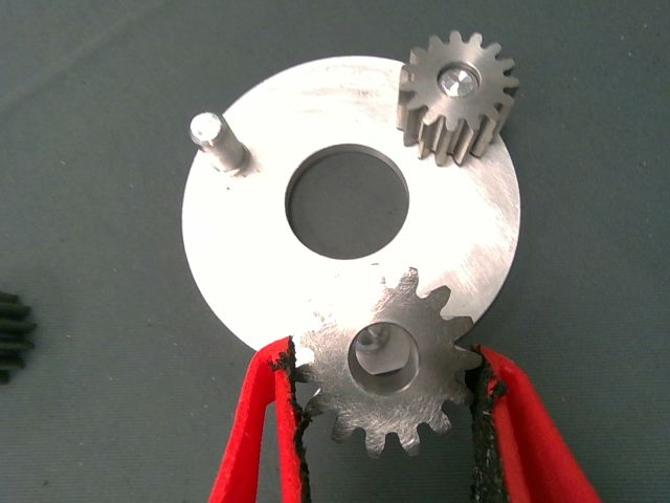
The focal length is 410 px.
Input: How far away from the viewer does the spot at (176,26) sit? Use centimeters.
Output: approx. 19.6 cm
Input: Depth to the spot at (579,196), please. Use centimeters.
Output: approx. 16.4 cm
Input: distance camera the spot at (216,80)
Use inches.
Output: approx. 7.4 in
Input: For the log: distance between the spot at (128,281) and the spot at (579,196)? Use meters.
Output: approx. 0.188 m
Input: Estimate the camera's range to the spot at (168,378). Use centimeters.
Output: approx. 15.8 cm
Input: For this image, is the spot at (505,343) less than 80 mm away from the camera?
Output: no
